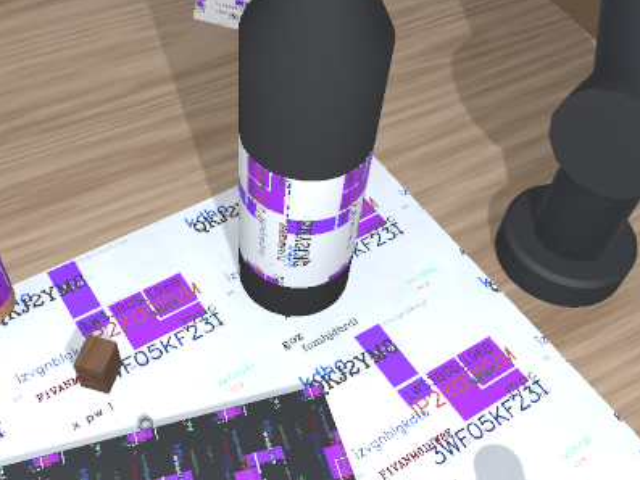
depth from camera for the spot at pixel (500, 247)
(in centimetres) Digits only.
63.9
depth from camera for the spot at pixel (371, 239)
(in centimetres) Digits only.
65.1
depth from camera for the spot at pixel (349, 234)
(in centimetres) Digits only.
54.4
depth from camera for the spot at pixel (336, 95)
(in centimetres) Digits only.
42.4
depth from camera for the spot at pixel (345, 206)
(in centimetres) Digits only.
51.0
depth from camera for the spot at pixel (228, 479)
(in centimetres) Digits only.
50.2
